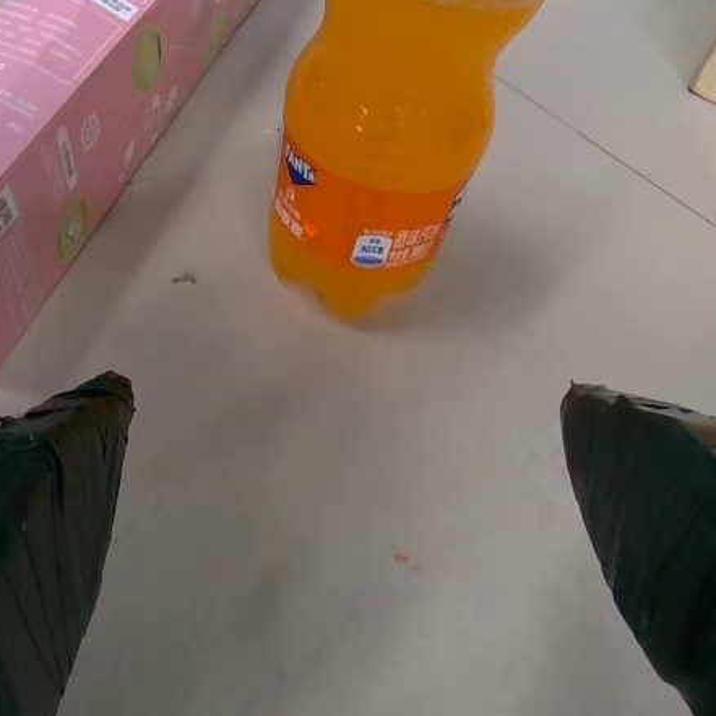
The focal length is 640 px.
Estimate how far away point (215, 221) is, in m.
0.23
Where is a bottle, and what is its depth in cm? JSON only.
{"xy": [395, 138], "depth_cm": 15.7}
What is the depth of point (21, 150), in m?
0.15
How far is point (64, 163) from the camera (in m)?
0.18
